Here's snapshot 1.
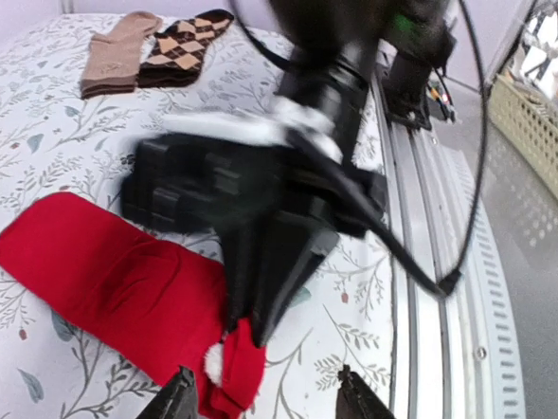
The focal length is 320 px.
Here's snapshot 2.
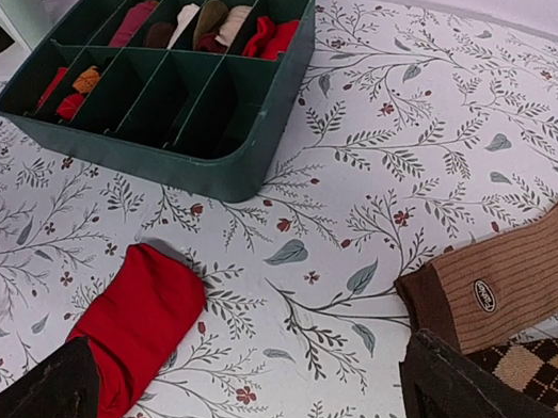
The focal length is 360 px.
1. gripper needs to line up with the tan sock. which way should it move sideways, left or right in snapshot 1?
left
